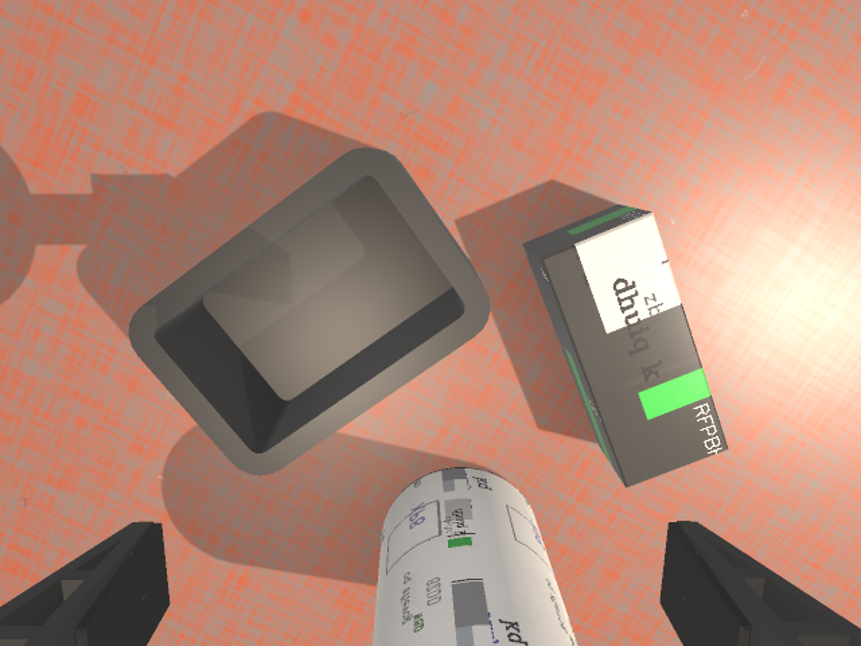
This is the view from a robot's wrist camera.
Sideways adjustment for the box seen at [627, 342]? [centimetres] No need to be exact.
Right by 7 cm.
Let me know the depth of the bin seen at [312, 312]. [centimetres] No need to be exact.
25 cm.
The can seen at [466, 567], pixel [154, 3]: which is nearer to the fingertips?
The can seen at [466, 567].
